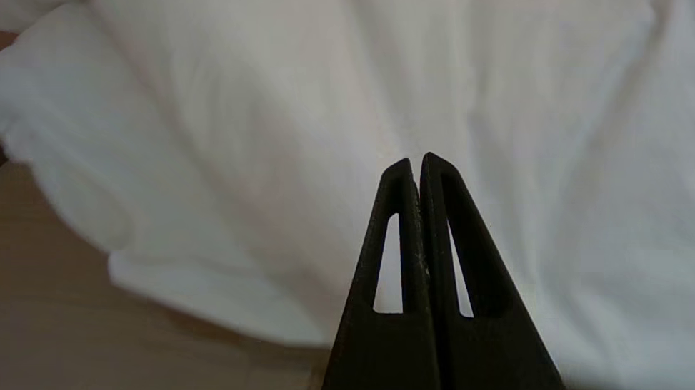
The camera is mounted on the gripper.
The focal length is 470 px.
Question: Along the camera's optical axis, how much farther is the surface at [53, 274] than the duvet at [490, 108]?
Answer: roughly 699 millimetres

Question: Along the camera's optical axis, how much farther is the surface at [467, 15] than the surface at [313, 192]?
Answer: roughly 40 millimetres

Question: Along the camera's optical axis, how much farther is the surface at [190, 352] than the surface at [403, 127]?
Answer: roughly 547 millimetres

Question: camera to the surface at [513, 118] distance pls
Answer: roughly 272 millimetres

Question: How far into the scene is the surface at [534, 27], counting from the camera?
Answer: roughly 293 millimetres

